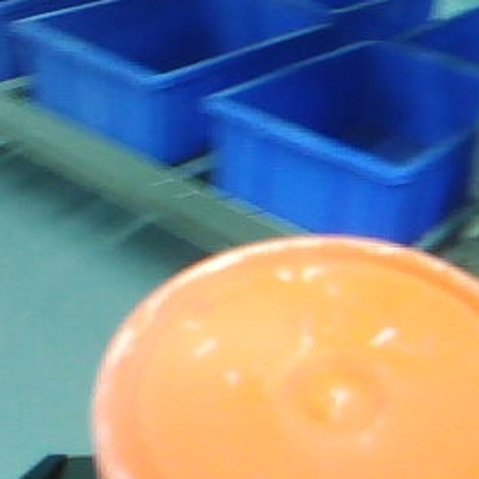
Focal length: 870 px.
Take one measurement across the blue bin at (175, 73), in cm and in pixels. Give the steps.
Real size ≈ 54.1 cm
Opposite edges: (45, 106), (328, 35)
Size in pixels = √((328 − 45)² + (106 − 35)²) = 292 px
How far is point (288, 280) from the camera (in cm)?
10.9
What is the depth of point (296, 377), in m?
0.10
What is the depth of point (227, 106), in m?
1.30
